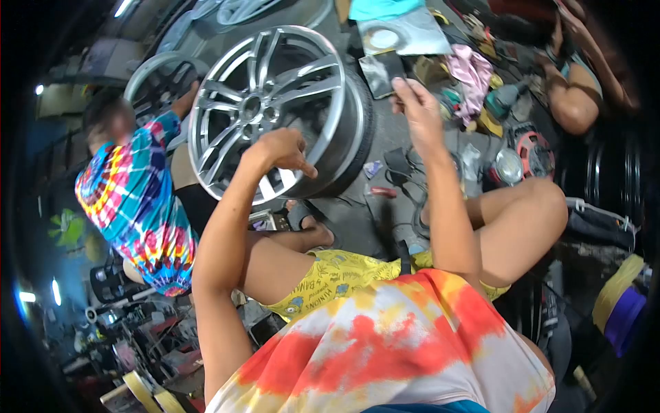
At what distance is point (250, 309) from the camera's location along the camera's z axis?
3.450ft

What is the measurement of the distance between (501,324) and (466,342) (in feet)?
0.15

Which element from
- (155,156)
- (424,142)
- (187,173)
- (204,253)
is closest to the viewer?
(204,253)

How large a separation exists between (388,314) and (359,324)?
3.9 cm

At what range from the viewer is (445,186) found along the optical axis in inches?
11.76

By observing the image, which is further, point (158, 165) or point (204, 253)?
point (158, 165)

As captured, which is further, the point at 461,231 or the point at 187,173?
the point at 187,173

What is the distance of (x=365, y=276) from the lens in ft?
1.56

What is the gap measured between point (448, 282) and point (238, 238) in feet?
1.07

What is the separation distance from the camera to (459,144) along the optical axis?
0.61 metres

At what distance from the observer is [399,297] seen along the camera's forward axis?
0.27 m

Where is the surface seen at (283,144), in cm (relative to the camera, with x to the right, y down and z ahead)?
(-7.8, -10.4, 29.6)

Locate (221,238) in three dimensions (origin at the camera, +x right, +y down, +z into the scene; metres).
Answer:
(-0.159, 0.032, 0.263)

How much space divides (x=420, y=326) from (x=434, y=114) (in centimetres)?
29.3

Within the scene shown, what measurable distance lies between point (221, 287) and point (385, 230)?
22.62 inches

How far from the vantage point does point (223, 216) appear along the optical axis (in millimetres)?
267

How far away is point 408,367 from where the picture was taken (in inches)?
6.11

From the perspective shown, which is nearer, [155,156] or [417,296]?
[417,296]

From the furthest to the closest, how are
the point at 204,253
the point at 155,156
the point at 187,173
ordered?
the point at 187,173
the point at 155,156
the point at 204,253

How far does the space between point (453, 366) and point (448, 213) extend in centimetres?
22.9

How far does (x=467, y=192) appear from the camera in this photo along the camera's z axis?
61.8cm

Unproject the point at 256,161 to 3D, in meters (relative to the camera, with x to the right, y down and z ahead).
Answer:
(-0.109, -0.074, 0.271)

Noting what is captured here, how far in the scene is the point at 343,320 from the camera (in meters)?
0.25
